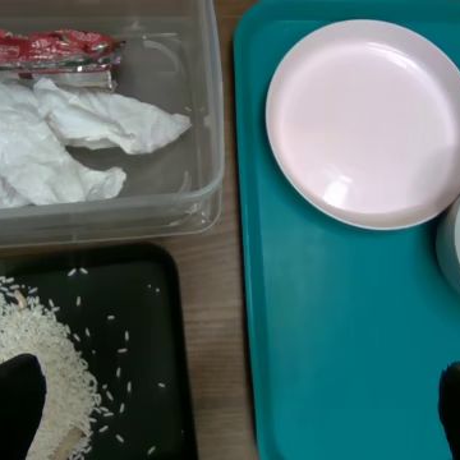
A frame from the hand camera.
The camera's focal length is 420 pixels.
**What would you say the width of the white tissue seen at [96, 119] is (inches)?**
I'd say 1.6 inches.

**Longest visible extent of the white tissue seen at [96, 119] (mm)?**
That's around 99 millimeters.

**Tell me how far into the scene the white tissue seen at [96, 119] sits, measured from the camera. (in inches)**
Close to 11.7 inches.

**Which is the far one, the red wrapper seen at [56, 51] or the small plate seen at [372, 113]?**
The small plate sits farther back.

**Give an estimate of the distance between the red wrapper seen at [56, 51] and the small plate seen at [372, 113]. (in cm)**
Close to 26.2 centimeters.

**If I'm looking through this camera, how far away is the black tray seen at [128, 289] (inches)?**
12.7 inches, roughly.

